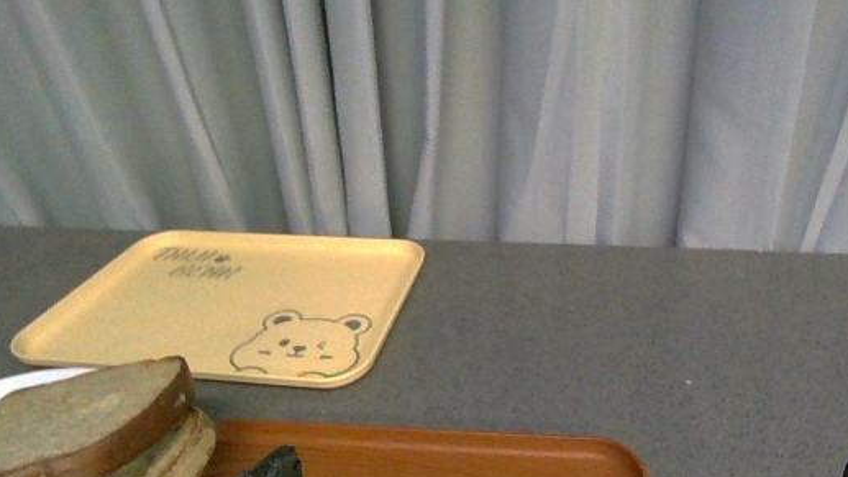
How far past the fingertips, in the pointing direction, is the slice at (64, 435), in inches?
6.8 inches.
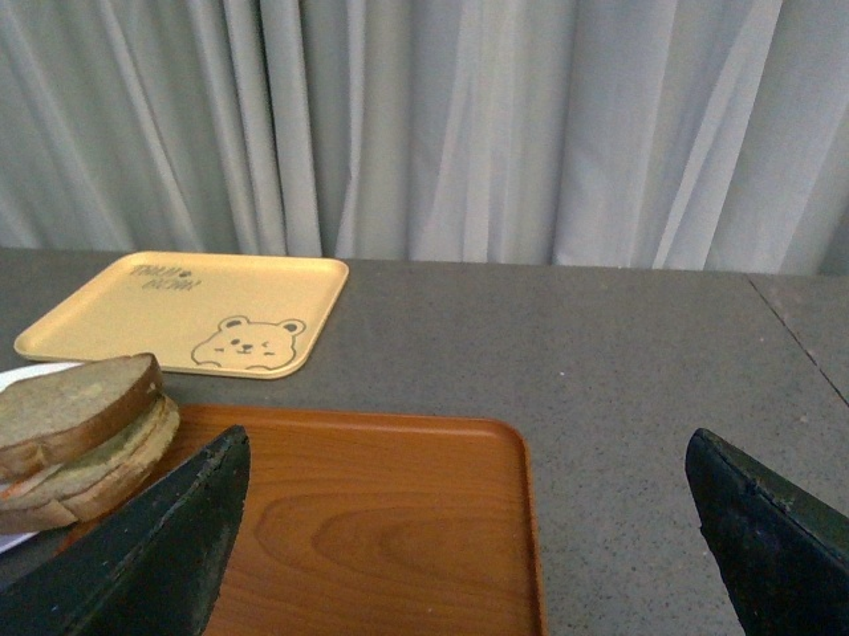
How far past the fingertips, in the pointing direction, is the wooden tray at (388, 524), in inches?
6.6 inches.
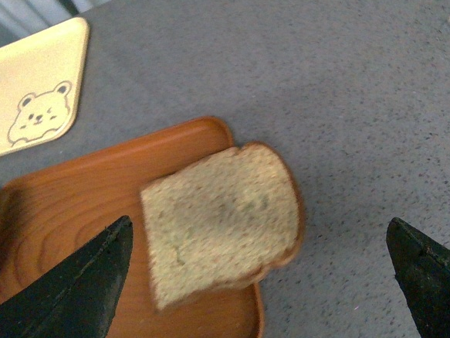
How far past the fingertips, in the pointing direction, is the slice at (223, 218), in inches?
4.7 inches.
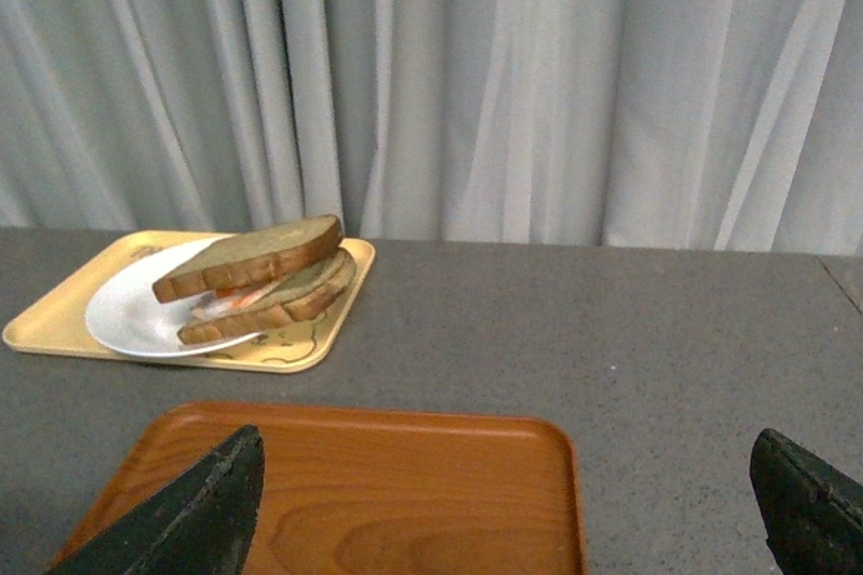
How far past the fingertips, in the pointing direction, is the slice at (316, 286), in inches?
13.6 inches.
